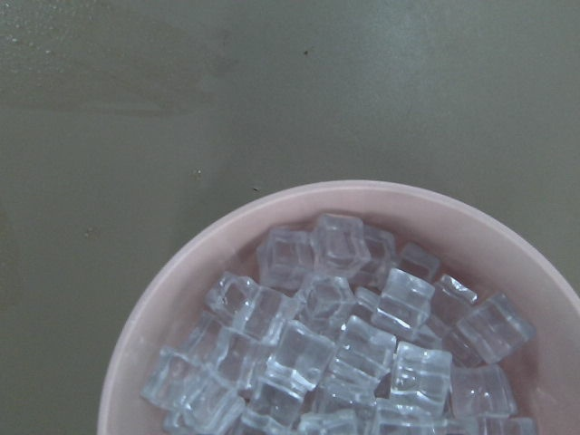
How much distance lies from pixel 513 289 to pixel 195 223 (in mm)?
183

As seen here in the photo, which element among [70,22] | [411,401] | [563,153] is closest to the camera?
[411,401]

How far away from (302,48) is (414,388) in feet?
0.702

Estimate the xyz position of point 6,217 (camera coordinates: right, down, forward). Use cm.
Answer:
(-18.8, 0.1, 27.6)

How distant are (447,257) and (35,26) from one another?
0.305 metres

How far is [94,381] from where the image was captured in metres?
0.264

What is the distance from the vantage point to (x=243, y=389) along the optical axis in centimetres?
19.1

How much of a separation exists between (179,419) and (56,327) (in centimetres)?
12.7

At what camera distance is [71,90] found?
0.282 meters

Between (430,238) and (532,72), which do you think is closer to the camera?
(430,238)

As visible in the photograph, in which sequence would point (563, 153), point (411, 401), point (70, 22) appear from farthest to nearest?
1. point (70, 22)
2. point (563, 153)
3. point (411, 401)

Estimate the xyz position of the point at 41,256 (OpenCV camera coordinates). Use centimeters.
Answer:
(-16.3, 2.6, 27.2)

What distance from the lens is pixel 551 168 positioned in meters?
0.263

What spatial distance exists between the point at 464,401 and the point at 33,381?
255 millimetres

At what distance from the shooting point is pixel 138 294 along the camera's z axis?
0.268 meters

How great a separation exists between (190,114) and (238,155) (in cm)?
4.2

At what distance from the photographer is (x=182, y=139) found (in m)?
0.275

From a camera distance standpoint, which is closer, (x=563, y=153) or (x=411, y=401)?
(x=411, y=401)

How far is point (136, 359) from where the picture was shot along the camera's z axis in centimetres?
17.7

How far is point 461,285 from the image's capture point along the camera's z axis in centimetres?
20.4

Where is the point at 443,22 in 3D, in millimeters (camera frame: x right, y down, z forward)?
(100, -127, 275)

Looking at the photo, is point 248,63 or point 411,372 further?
point 248,63

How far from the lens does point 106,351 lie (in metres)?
0.265
